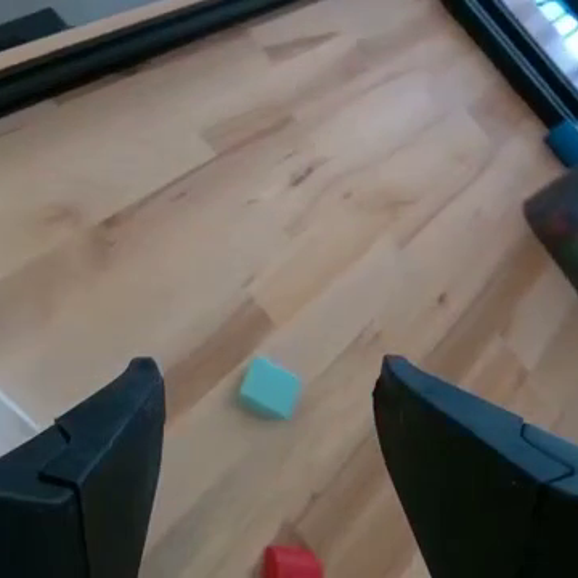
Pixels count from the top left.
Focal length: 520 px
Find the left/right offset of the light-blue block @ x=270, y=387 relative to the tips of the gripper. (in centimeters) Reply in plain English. To line the gripper up with the light-blue block @ x=270, y=387, it needs to move 2.1 cm right.
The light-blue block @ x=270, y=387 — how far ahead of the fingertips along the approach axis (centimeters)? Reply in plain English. Along the tool axis, the light-blue block @ x=270, y=387 sits beyond the tool tip by 19.7 cm.
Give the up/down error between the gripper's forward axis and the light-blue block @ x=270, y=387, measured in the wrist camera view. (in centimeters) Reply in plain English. The up/down offset of the light-blue block @ x=270, y=387 from the tool axis, in the gripper frame, is 11.5 cm down.
